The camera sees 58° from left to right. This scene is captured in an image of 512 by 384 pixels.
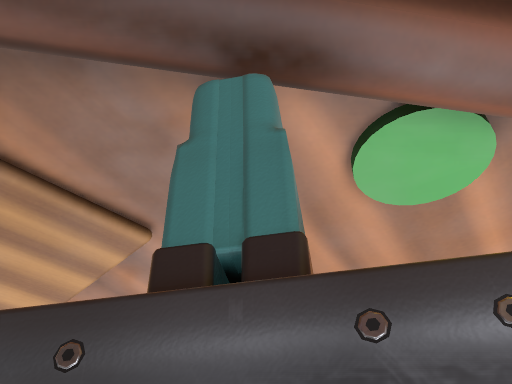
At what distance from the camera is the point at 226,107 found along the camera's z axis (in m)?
0.11

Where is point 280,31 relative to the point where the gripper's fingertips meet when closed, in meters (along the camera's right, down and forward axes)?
(0.009, -0.025, -0.010)

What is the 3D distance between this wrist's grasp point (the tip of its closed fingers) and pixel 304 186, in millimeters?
95

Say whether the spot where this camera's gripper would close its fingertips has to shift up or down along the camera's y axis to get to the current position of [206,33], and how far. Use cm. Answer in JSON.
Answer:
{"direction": "up", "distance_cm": 2.4}

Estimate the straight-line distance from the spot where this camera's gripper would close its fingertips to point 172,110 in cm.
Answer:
6.3

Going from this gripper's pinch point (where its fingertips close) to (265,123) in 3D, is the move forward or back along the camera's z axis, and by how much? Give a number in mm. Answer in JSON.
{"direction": "back", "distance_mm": 29}

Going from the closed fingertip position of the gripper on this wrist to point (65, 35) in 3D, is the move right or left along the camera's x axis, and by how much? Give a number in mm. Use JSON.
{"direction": "left", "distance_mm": 46}

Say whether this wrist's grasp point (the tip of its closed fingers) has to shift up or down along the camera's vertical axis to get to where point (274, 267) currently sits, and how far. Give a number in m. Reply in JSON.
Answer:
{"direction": "down", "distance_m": 0.029}

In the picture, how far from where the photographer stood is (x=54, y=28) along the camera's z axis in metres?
0.12

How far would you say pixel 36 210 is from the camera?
0.22 metres

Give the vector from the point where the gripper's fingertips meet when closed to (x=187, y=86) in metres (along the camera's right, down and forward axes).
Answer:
(-0.023, -0.023, 0.045)

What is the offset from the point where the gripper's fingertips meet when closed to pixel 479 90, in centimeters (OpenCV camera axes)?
(6.8, -1.3, 0.5)

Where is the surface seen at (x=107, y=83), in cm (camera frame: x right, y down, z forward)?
(-5.6, -4.1, 17.3)

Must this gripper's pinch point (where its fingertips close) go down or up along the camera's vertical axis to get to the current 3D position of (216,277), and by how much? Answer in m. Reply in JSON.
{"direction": "down", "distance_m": 0.032}

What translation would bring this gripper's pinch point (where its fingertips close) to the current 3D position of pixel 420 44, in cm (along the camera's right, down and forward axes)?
(4.8, -2.3, -0.4)

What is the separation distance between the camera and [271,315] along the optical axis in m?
0.07

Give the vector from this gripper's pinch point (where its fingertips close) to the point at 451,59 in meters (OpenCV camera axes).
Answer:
(0.057, -0.020, -0.002)

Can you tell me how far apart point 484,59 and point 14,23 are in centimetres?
12.5
